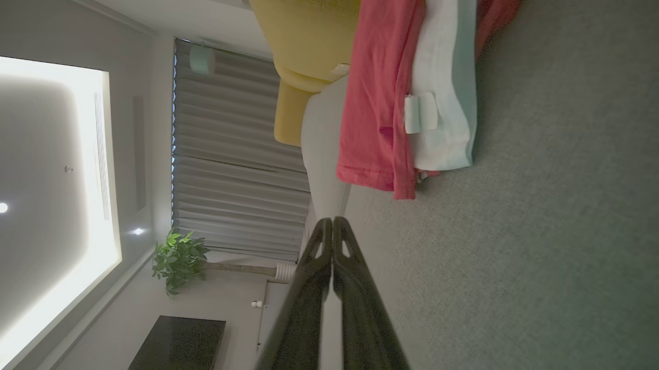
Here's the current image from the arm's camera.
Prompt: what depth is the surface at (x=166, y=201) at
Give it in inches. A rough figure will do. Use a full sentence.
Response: The surface at (x=166, y=201) appears at a camera distance of 153 in.

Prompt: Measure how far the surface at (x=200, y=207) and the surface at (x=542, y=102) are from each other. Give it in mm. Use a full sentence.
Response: The direct distance between the surface at (x=200, y=207) and the surface at (x=542, y=102) works out to 4438 mm.

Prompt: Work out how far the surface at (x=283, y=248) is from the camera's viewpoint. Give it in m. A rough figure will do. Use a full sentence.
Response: The distance between the lens and the surface at (x=283, y=248) is 4.43 m.

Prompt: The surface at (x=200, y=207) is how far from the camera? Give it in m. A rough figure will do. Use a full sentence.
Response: In camera coordinates, the surface at (x=200, y=207) has a depth of 4.00 m.

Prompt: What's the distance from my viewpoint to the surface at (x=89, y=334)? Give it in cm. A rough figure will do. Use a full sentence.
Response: The range from the camera to the surface at (x=89, y=334) is 253 cm.

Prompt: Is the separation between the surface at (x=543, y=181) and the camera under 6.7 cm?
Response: No

